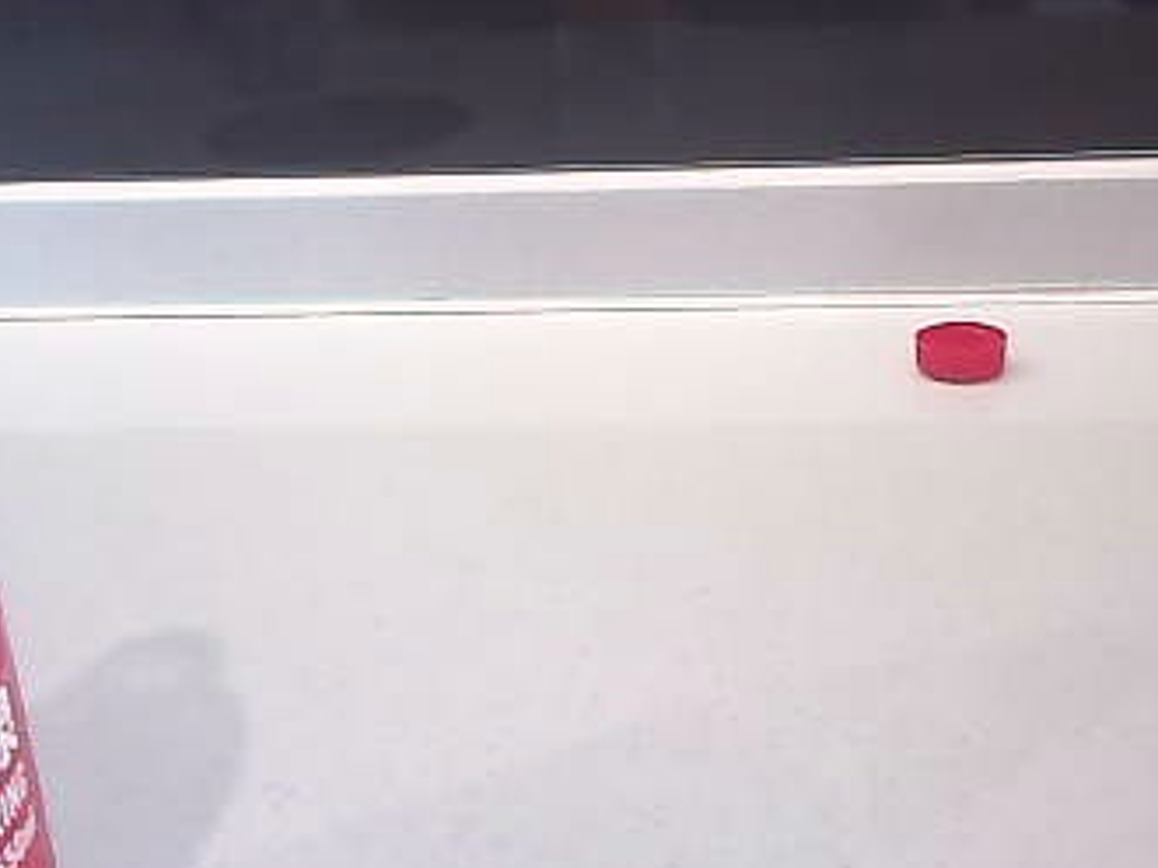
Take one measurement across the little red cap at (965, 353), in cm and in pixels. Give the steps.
Actual size ≈ 3.2 cm
Endpoints: (918, 353), (1005, 353)
Apparent size = 1005 - 918 = 87 px
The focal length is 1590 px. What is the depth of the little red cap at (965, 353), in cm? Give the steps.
Distance = focal length · actual size / apparent size = 1590 · 3.2 / 87 = 58.5 cm
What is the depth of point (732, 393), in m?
0.581
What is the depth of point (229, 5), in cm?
65.8
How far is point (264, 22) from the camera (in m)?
0.660
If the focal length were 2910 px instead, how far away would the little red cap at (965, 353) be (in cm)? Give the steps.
Distance = focal length · actual size / apparent size = 2910 · 3.2 / 87 = 107.0 cm
